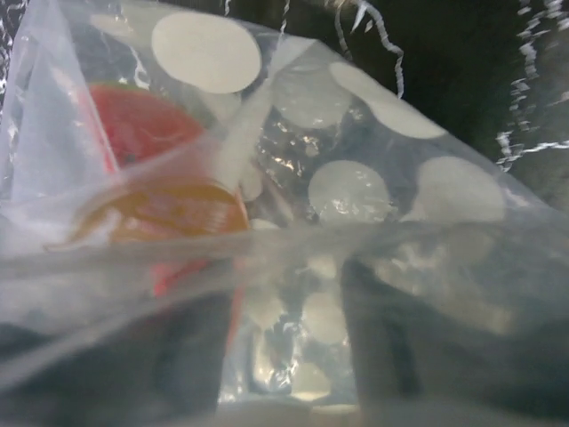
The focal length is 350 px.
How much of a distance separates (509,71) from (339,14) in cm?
6.1

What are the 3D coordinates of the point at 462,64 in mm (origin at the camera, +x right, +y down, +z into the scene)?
(59, -52, 117)

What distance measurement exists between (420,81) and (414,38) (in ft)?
0.048

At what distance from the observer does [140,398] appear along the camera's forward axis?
64mm

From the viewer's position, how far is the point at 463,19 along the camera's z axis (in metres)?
0.110

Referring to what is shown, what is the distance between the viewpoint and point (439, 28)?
0.114 meters

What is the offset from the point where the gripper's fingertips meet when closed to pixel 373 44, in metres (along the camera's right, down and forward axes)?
(0.033, -0.082, -0.024)

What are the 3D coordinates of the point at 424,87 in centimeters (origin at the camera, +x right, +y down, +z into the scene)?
(4.9, -4.7, 12.5)

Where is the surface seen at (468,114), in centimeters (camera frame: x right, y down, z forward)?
(6.5, -3.7, 12.4)

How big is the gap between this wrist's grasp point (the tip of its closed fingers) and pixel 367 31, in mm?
95

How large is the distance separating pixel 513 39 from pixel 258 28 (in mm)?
90

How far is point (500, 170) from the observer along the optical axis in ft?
0.422

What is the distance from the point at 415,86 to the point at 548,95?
0.135 ft

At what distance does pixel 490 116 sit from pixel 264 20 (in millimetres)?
92

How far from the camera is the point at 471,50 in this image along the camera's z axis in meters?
0.114

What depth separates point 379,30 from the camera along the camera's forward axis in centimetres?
12.2

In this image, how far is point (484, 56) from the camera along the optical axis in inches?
4.45

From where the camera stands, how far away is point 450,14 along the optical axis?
0.111 m

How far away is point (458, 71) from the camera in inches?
4.65
